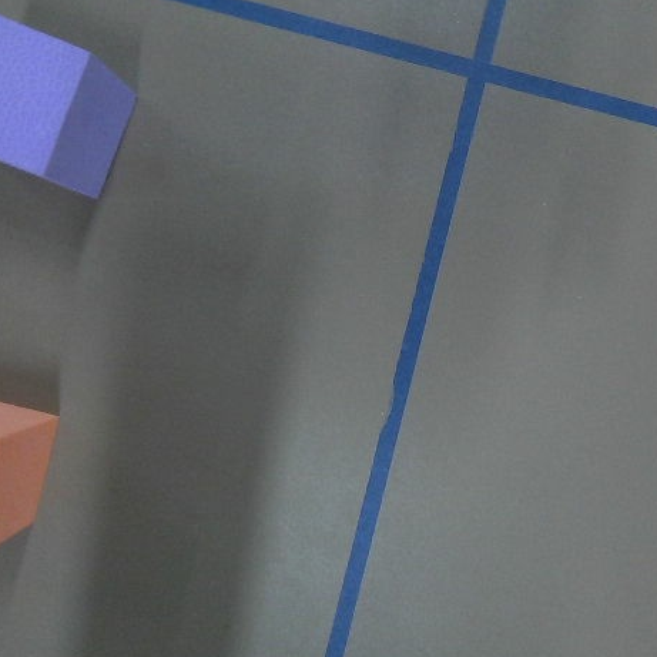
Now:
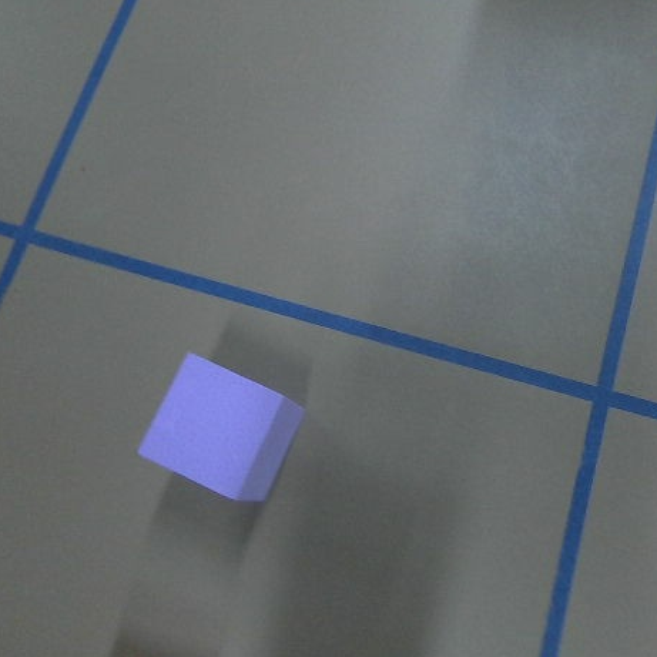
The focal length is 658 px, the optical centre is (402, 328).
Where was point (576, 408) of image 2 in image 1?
[448, 84]
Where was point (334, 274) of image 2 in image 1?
out of view
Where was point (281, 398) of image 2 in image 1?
[88, 55]
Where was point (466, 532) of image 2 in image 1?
[329, 224]
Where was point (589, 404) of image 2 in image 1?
[463, 79]
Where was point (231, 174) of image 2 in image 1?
out of view
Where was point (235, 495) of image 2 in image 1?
[43, 170]
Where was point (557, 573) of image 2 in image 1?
[426, 262]
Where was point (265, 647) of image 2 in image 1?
[117, 352]
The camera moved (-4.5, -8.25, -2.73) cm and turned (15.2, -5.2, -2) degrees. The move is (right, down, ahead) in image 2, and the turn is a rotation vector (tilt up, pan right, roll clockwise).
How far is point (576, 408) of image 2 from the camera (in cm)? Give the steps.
Same point in image 1: (448, 84)
Lens distortion: small
With the camera's turn undone = (448, 84) rotated by (-15.2, 5.2, 2) degrees = (510, 270)
Shift in y = 270 - 408 = -138 px
Pixels from centre = 270 - 328 = -58 px
Depth = (focal length * move down - pixels from centre * move ahead) / shift = (658 * (-8.25) - (-58) * (-2.73)) / (-138) = (-5428.5 - 158.34) / (-138) = -5586.84 / (-138) = 40.5 cm
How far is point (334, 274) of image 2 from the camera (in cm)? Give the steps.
Same point in image 1: out of view, so can't triangulate
Depth: about 43.6 cm
